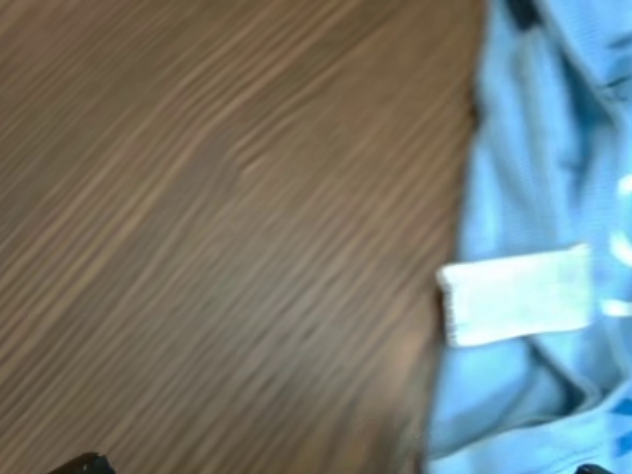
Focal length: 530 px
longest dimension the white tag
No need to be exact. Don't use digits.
Five centimetres

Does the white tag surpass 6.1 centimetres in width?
No

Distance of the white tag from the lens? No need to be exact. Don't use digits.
Seventeen centimetres

